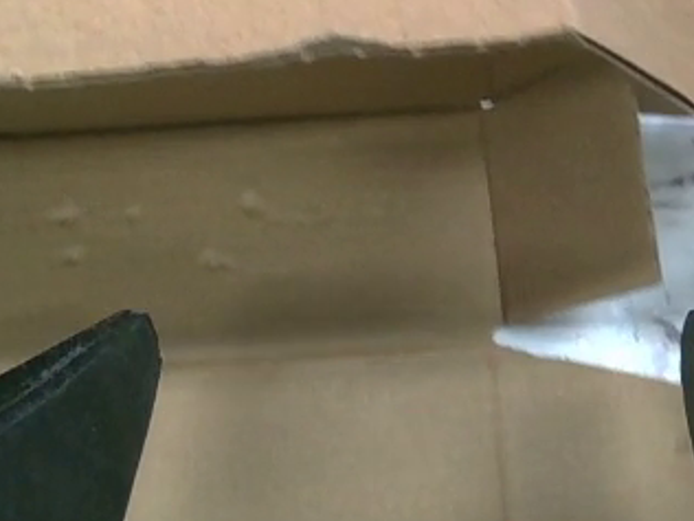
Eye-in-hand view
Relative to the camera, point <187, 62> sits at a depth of 0.093 meters.
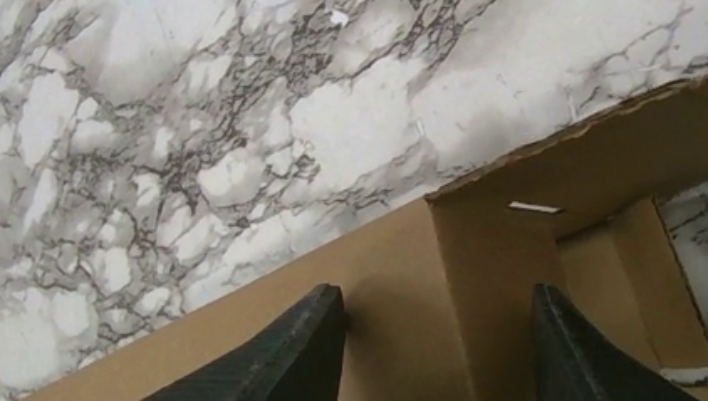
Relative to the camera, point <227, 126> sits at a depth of 0.318 meters.
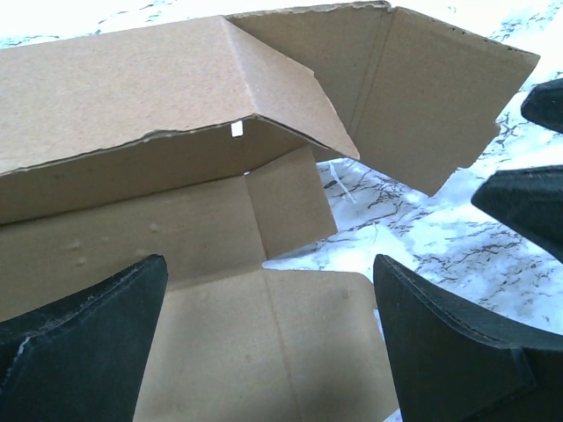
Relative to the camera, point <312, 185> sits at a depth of 0.183 meters.
